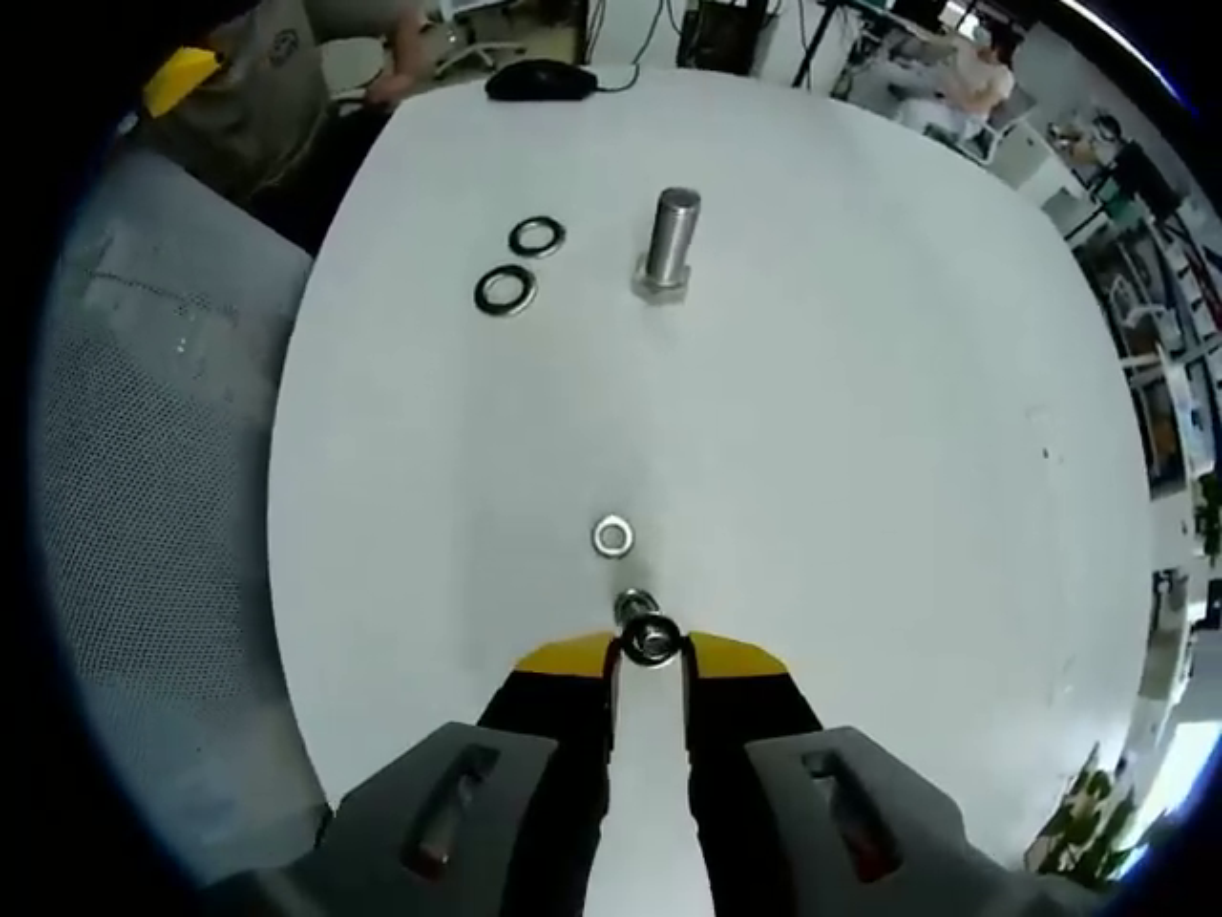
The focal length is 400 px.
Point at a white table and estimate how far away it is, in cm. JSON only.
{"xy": [862, 442], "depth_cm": 20.2}
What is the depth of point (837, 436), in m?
0.202
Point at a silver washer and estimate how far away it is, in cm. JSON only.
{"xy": [613, 535], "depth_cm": 17.9}
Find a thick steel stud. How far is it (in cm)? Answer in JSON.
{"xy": [669, 237], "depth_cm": 16.7}
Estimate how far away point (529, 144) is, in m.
0.239
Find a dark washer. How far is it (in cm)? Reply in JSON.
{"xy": [653, 640], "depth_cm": 11.9}
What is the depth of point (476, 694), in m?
0.155
